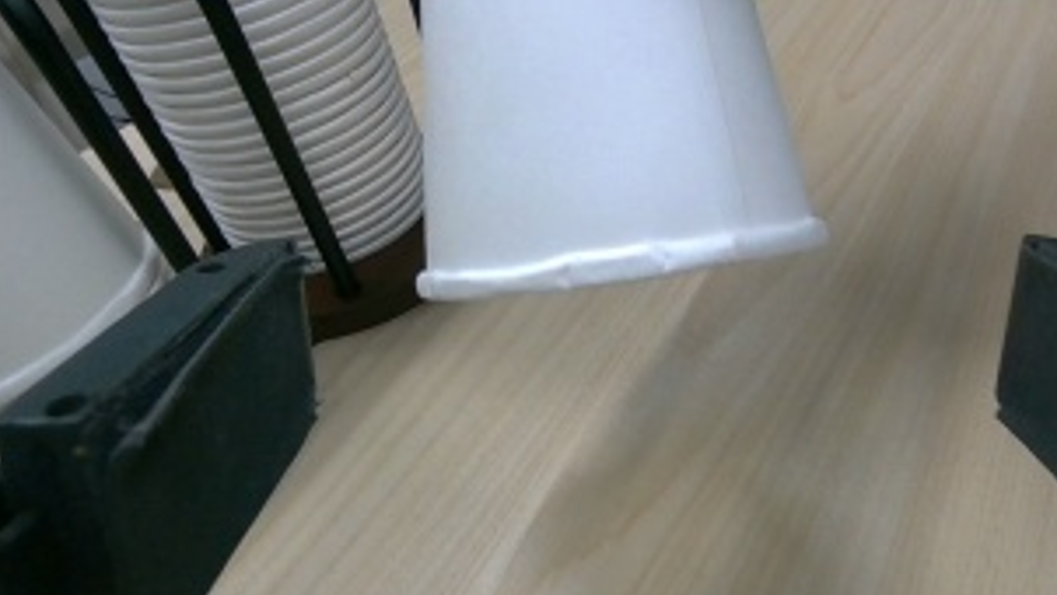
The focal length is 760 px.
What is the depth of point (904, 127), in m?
0.28
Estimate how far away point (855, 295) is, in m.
0.22
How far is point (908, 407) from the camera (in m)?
0.19
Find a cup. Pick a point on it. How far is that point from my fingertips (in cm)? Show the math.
Where the fingertips would meet: at (659, 261), depth: about 11.4 cm
Cup: at (607, 54), depth: about 11.6 cm
Forward = object depth - fingertip depth = 11.6 - 11.4 = 0.2 cm
Right of the fingertips: about -0.8 cm
Down from the fingertips: about -3.1 cm
Straight-line distance = sqrt(forward^2 + right^2 + down^2) = sqrt(0.2^2 + (-0.8)^2 + (-3.1)^2) = 3.2 cm
